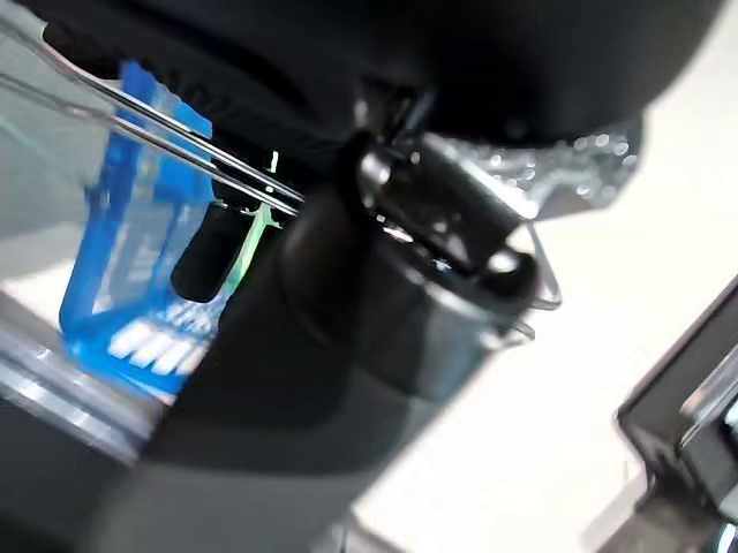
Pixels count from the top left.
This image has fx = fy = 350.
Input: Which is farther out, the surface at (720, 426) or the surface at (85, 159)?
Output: The surface at (720, 426)
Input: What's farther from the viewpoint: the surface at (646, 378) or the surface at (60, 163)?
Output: The surface at (646, 378)
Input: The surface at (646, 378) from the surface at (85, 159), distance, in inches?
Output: Roughly 43.0 inches
